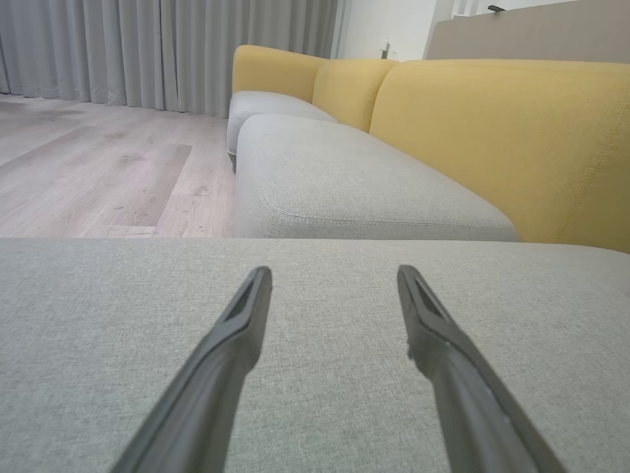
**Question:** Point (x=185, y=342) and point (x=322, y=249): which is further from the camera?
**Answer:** point (x=322, y=249)

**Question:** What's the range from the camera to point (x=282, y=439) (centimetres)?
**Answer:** 14.6

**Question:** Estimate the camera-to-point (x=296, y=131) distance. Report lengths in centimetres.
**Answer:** 103.2

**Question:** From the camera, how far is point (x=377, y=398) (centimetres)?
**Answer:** 17.0

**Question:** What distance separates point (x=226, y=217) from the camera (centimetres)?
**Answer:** 122.8

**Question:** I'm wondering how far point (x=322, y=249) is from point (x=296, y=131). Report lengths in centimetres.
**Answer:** 77.7

